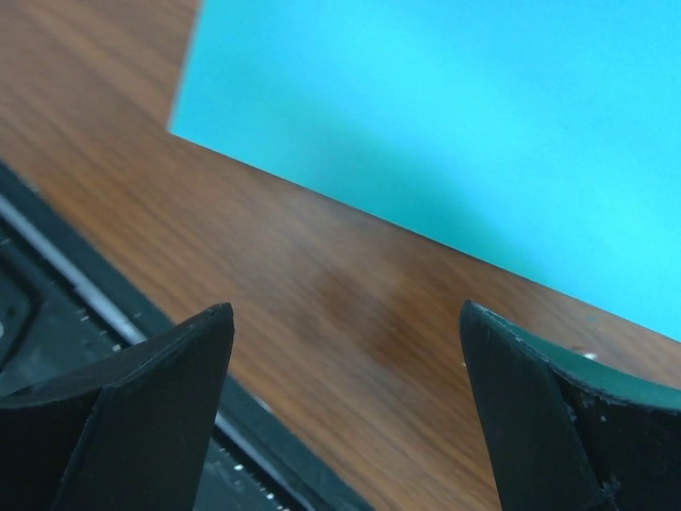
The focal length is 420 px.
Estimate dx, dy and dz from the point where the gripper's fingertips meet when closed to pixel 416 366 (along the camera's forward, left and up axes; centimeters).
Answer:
(4.1, -3.2, -3.0)

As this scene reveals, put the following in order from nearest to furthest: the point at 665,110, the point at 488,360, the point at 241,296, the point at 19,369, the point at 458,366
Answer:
the point at 488,360 → the point at 665,110 → the point at 458,366 → the point at 241,296 → the point at 19,369

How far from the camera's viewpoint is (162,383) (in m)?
0.093

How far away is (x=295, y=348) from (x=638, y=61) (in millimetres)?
183

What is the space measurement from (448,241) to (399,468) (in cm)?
11.3

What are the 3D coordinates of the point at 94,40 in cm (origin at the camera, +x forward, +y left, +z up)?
(21.2, 13.1, 11.4)

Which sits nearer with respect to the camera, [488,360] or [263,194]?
[488,360]

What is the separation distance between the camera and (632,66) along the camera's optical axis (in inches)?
5.88

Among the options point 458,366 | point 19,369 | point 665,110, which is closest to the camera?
point 665,110

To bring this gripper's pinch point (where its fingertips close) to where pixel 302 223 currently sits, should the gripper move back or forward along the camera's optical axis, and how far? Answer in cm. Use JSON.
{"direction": "forward", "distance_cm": 4.6}

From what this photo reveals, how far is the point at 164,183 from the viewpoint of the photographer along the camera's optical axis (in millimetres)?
213

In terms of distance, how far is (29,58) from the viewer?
225mm

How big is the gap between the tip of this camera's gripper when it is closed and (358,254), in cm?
4.6

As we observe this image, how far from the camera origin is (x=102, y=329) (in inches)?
9.40

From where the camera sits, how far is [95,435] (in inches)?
2.73

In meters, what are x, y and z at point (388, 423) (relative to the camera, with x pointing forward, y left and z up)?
(0.199, -0.019, -0.077)

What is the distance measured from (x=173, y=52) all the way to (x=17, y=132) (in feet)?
0.371

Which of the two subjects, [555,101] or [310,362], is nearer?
[555,101]

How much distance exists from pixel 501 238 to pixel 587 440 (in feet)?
0.364

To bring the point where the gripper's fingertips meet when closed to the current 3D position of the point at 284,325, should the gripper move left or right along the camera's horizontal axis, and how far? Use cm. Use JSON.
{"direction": "left", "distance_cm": 3.0}

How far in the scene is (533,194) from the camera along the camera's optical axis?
165 mm

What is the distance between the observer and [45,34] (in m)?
0.220

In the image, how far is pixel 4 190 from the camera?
0.802ft

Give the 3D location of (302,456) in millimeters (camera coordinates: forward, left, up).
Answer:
(216, 24, -100)

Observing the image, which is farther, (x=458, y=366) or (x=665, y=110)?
(x=458, y=366)

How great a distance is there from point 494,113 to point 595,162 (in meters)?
0.042

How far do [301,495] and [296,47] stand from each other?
22.0 centimetres
